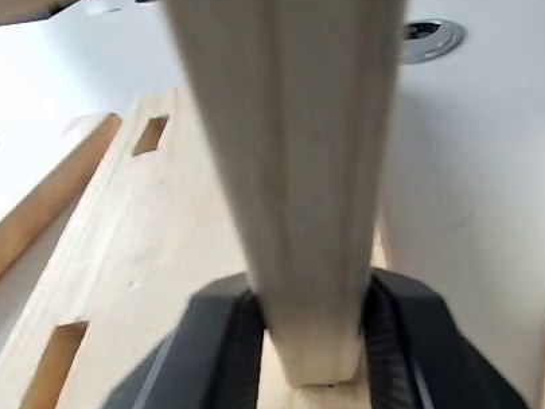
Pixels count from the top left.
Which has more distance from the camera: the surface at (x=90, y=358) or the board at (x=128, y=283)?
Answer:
board at (x=128, y=283)
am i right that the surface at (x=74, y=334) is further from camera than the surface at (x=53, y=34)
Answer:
No
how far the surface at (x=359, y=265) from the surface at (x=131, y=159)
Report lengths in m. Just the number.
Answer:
0.178
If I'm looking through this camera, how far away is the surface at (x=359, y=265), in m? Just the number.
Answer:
0.069
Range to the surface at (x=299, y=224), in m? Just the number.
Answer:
0.063
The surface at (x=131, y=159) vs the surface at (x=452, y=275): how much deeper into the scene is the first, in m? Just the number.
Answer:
0.080
